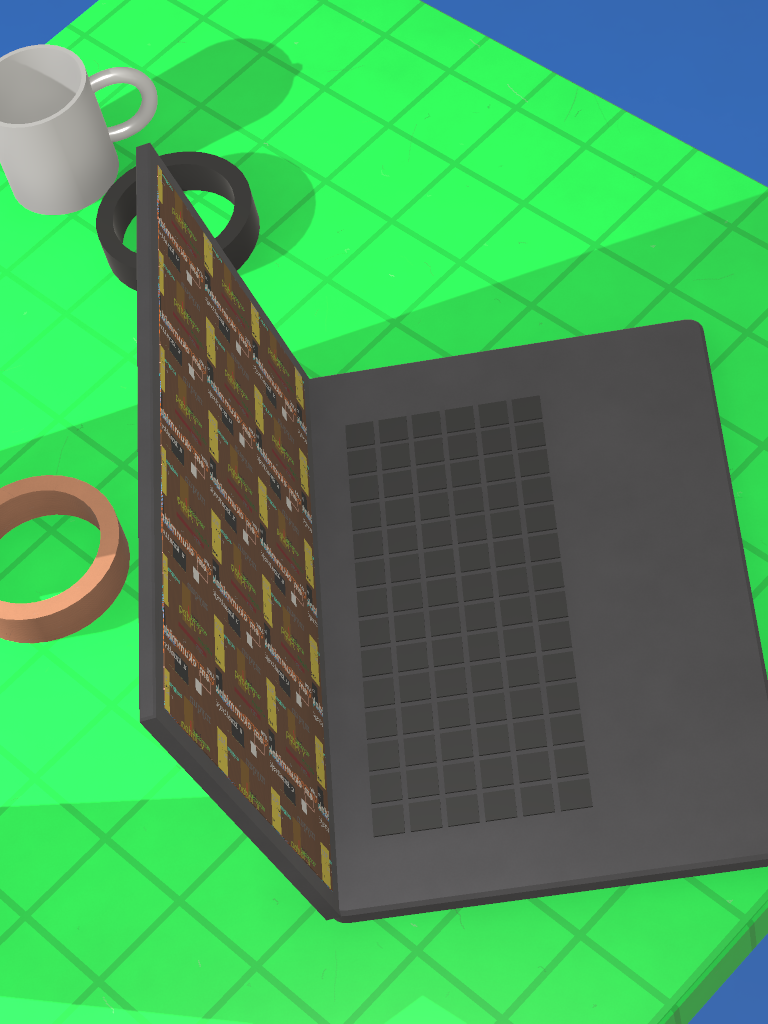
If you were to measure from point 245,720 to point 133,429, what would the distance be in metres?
0.320

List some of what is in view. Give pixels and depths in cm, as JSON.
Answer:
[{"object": "mug", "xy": [66, 141], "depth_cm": 150.2}]

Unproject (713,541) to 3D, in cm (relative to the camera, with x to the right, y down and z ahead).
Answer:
(17.5, 1.6, 131.0)

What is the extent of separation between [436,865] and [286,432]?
26.4 cm

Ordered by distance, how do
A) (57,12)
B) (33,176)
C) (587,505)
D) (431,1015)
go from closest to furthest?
(431,1015) → (587,505) → (33,176) → (57,12)

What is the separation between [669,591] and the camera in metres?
1.297

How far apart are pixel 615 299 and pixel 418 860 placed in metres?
0.378

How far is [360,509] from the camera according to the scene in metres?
1.360

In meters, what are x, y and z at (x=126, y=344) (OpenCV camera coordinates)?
(-0.154, -0.100, 1.476)

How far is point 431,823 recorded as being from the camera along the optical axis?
1.240m

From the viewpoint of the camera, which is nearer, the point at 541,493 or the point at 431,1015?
the point at 431,1015

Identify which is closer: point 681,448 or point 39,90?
point 681,448

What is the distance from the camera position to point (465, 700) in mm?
1278

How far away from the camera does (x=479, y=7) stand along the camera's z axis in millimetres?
2561

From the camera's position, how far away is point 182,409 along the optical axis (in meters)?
1.198

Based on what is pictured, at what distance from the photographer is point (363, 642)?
4.295 ft

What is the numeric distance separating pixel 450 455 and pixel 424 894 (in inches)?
10.56

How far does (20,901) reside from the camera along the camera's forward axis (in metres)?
1.268
